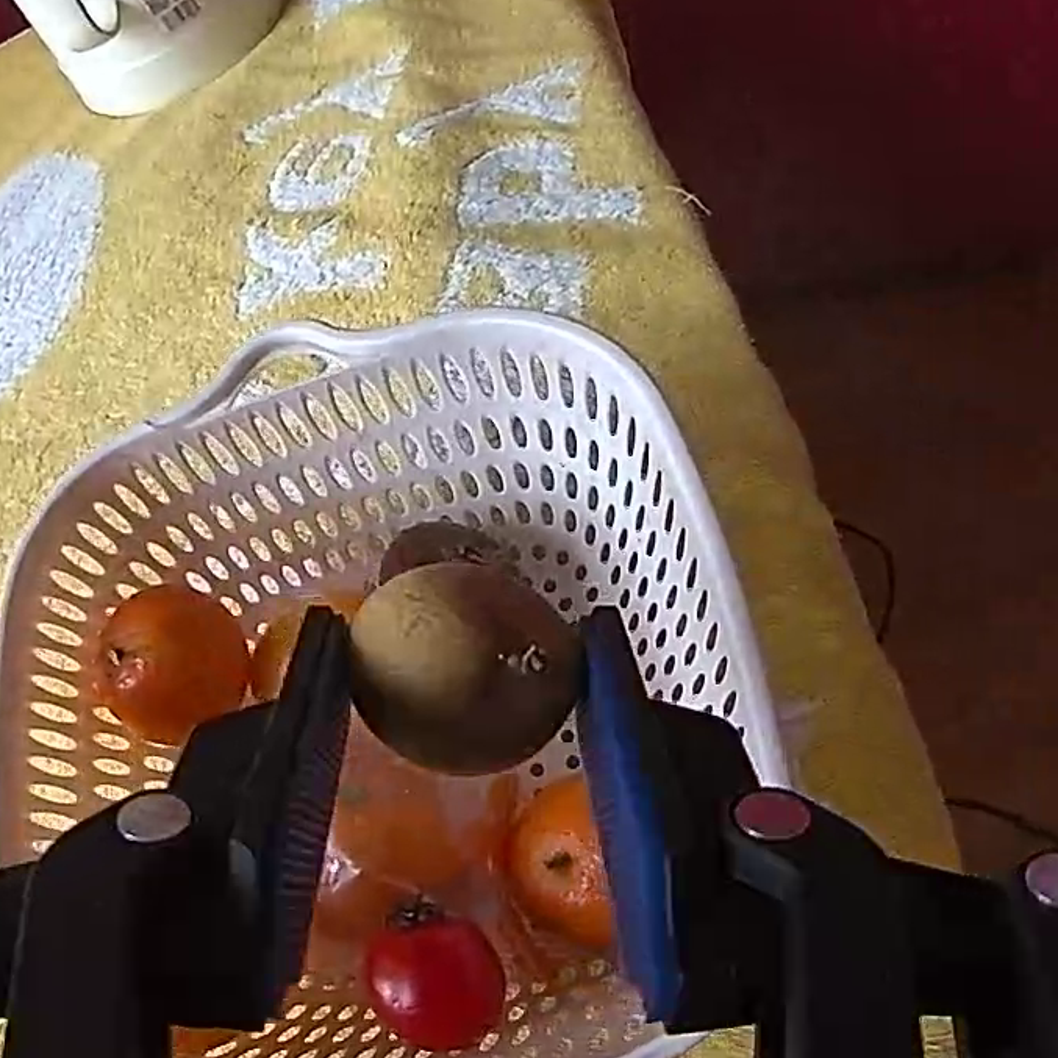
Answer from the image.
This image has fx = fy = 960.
Query: If you stood in front of the camera looking at it, would the white perforated basket @ (307,468) be on your right?
Result: yes
Query: Going by the picture, should the white perforated basket @ (307,468) be shifted left or right to make it less off-centre?
Result: right
